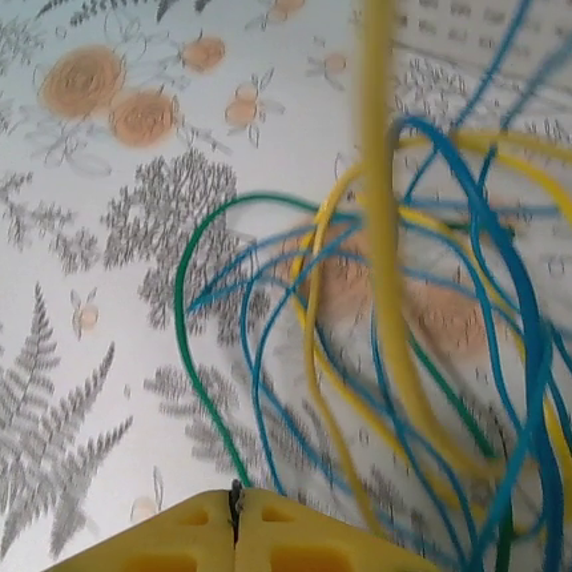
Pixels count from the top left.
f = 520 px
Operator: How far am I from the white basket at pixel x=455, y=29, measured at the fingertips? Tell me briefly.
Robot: The distance separating the white basket at pixel x=455, y=29 from the fingertips is 19.6 cm.
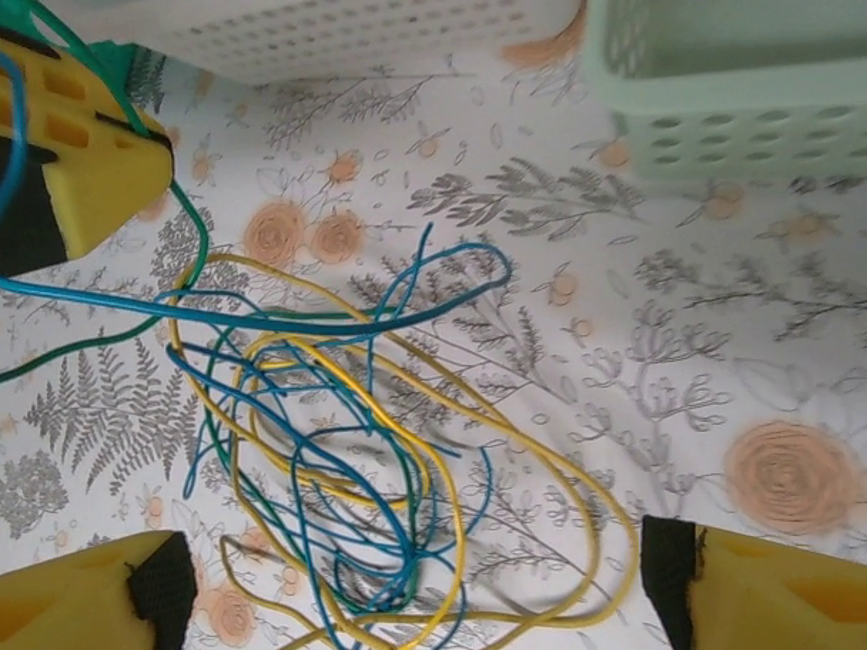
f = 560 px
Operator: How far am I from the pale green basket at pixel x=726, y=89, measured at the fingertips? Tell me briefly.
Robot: The distance separating the pale green basket at pixel x=726, y=89 from the fingertips is 13.9 cm.
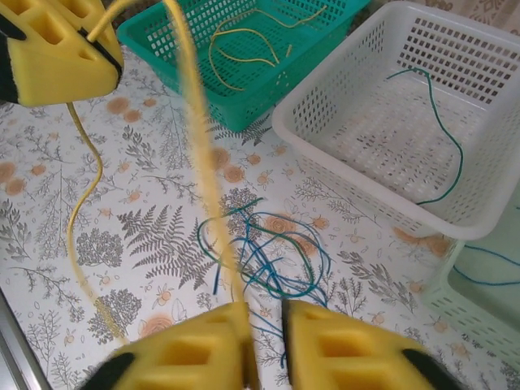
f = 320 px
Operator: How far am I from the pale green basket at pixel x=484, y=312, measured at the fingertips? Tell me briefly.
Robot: The distance separating the pale green basket at pixel x=484, y=312 from the fingertips is 28.5 cm.
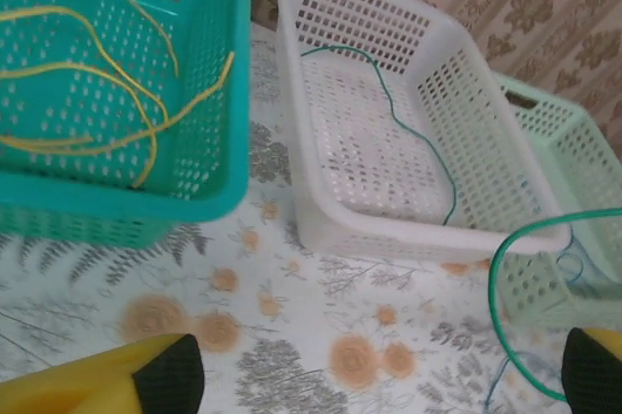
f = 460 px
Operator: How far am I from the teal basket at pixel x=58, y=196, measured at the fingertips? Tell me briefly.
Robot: The distance separating the teal basket at pixel x=58, y=196 from the fingertips is 19.0 cm.
